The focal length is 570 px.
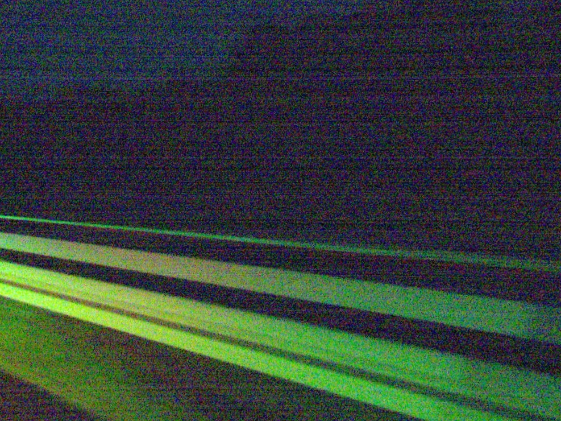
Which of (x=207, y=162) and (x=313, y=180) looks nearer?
(x=313, y=180)

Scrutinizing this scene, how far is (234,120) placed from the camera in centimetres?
3505

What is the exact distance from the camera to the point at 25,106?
5159cm

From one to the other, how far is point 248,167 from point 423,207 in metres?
13.0

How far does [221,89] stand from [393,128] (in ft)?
38.9

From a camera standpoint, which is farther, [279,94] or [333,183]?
[279,94]

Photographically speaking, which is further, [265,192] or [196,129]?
[196,129]

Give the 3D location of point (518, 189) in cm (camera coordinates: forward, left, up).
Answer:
(2499, -988, 89)

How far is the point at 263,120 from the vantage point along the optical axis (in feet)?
113

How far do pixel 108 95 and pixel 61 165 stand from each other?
30.4 ft

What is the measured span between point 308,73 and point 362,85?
3.44 metres

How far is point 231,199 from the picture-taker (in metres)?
29.3

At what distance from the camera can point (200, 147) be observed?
36745 mm

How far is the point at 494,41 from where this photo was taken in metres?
30.6

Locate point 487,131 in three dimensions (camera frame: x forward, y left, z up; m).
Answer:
(28.13, -9.82, 3.70)

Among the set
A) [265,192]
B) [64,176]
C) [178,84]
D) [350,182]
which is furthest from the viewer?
[64,176]

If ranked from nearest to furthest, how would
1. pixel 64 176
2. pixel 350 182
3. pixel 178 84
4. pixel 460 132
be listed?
pixel 460 132, pixel 350 182, pixel 178 84, pixel 64 176

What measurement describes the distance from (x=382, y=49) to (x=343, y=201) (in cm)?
947

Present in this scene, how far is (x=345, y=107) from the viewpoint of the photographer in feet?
99.3

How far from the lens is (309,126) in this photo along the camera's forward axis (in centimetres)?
3150

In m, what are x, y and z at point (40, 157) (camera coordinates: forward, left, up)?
(47.91, 21.13, 4.48)

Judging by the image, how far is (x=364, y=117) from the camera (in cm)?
3035

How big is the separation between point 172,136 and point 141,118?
3.78 metres
